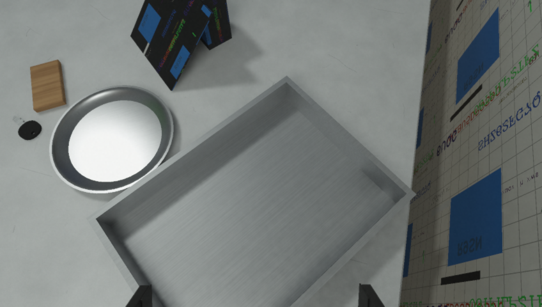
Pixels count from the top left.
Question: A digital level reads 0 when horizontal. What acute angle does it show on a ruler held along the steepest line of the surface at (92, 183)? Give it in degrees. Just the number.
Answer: 23

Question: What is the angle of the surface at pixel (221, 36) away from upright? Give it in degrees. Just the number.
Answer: 0

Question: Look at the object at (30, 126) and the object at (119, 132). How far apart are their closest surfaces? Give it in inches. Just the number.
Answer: 1.0

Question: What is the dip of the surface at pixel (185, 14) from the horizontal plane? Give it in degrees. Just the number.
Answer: 47

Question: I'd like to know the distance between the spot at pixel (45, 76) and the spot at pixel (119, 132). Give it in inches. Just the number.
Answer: 5.1

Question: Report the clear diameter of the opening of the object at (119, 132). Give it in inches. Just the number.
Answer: 5.2

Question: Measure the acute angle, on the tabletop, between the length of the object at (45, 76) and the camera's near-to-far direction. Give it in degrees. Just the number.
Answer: 20

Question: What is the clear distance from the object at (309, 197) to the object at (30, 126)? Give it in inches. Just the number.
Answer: 5.7

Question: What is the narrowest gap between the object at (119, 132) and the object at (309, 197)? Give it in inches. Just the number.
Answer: 0.4

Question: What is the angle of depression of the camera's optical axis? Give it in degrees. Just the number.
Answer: 65

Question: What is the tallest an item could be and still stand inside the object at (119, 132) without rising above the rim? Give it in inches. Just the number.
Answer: 0.3

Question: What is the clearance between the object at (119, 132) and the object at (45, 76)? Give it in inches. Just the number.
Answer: 0.7

